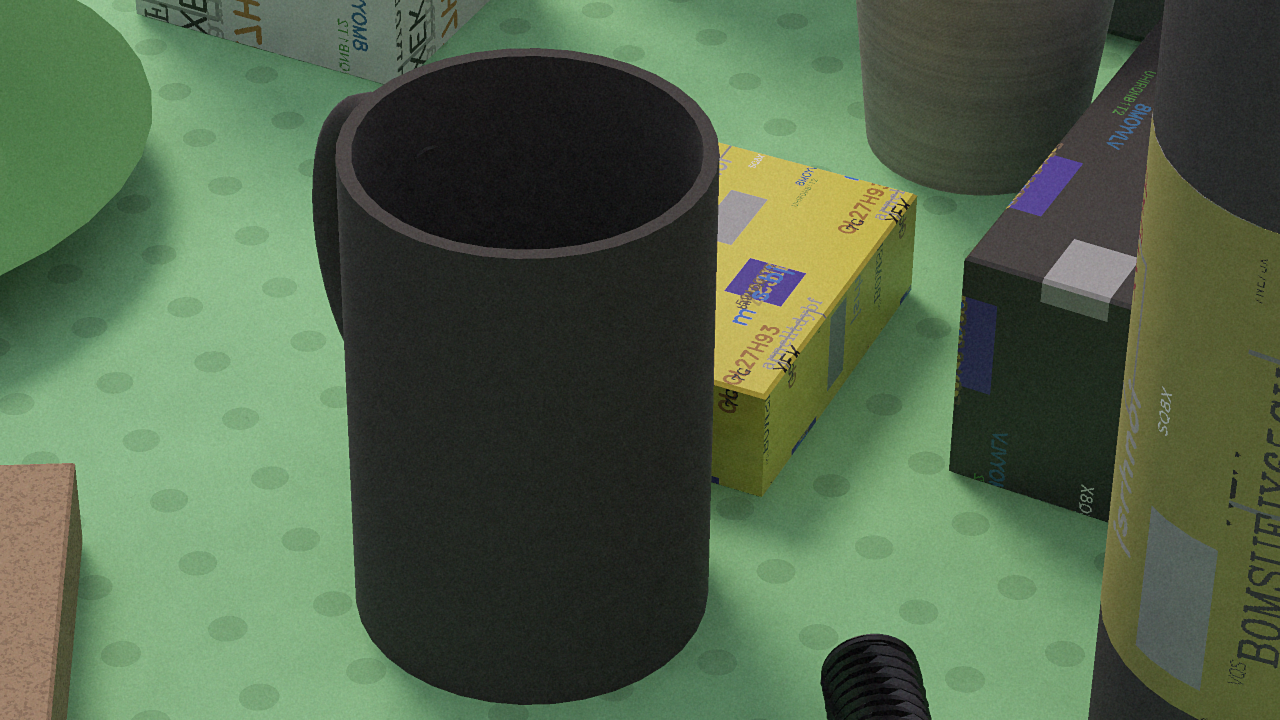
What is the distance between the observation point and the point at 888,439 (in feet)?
2.717

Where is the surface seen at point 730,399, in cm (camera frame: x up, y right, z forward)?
(-0.8, 1.9, 79.9)

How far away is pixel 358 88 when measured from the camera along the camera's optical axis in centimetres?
94.2

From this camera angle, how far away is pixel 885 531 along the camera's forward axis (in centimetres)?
80.2

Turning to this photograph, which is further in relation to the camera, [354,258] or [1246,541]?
[354,258]

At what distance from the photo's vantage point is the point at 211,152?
3.012ft

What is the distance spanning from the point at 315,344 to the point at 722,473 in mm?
105

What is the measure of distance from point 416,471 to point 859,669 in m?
0.094

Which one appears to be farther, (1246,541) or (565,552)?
(565,552)

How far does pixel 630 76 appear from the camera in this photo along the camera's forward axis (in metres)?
0.744

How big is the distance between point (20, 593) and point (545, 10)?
28.1cm

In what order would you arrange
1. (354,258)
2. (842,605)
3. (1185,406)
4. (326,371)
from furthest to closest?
(326,371), (842,605), (354,258), (1185,406)

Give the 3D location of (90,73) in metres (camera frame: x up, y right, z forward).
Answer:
(0.070, -0.134, 0.915)

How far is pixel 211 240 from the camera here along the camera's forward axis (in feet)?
2.913

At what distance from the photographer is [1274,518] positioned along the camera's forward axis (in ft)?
2.168

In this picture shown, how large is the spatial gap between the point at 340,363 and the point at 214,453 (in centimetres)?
4.2

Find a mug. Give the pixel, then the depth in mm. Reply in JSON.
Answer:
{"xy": [525, 366], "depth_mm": 706}

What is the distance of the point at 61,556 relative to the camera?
2.488 ft
